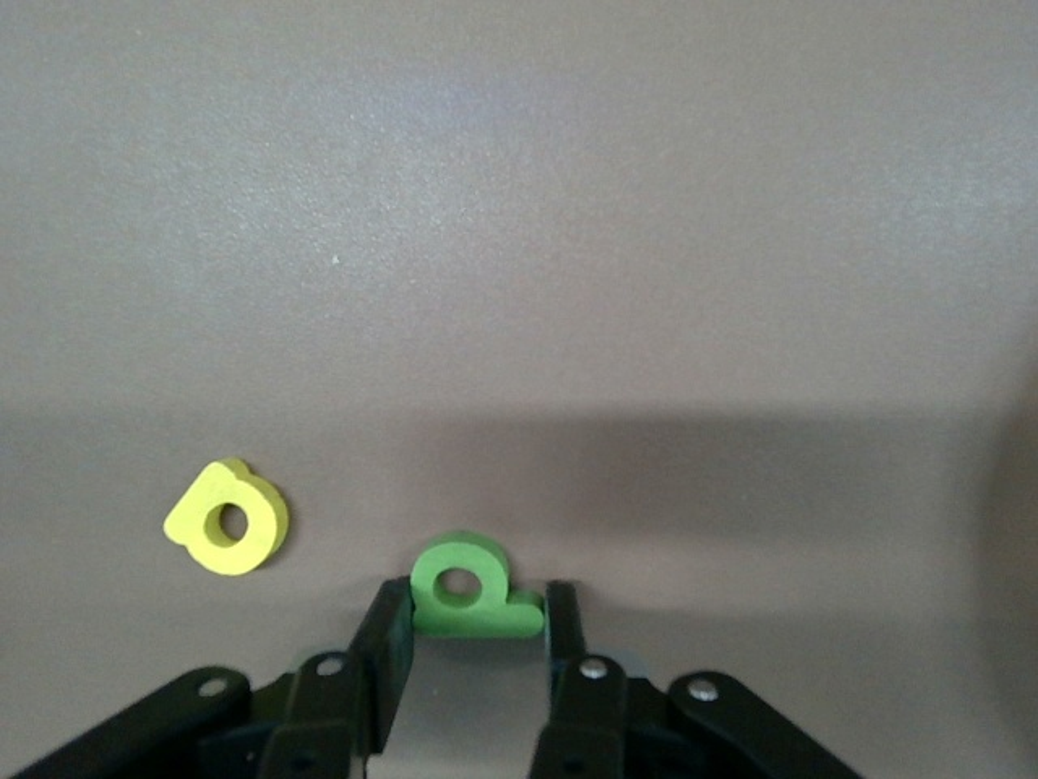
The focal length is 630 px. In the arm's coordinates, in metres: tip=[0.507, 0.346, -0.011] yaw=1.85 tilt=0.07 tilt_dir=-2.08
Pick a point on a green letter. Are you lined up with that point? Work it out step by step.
Green letter: at (461, 586)
Spot straight below the gripper: (481, 620)
Error right in the picture ~ -0.005 m
Error up in the picture ~ 0.012 m
Picture right, in the arm's axes = (cos(yaw), sin(yaw)) = (cos(1.85), sin(1.85)) = (-0.276, 0.961)
Picture up, in the arm's axes = (-sin(yaw), cos(yaw)) = (-0.961, -0.276)
Move = error right * picture right + error up * picture up = -0.005 * (-0.276, 0.961) + 0.012 * (-0.961, -0.276) = (-0.010, -0.008) m
New position = tip + move = (0.507, 0.346) + (-0.010, -0.008) = (0.497, 0.338) m
Length of the move = sqrt((-0.010)**2 + (-0.008)**2) = 0.013 m
Lined up (within 0.02 m)? 0.013 < 0.02, so yes
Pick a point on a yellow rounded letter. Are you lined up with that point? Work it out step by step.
Yellow rounded letter: at (229, 516)
Spot straight below the gripper: (481, 620)
Error right in the picture ~ -0.063 m
Error up in the picture ~ 0.030 m
Picture right, in the arm's axes = (cos(yaw), sin(yaw)) = (cos(1.85), sin(1.85)) = (-0.276, 0.961)
Picture up, in the arm's axes = (-sin(yaw), cos(yaw)) = (-0.961, -0.276)
Move = error right * picture right + error up * picture up = -0.063 * (-0.276, 0.961) + 0.030 * (-0.961, -0.276) = (-0.011, -0.069) m
New position = tip + move = (0.507, 0.346) + (-0.011, -0.069) = (0.496, 0.277) m
Length of the move = sqrt((-0.011)**2 + (-0.069)**2) = 0.070 m
Lined up (within 0.02 m)? 0.070 >= 0.02, so no
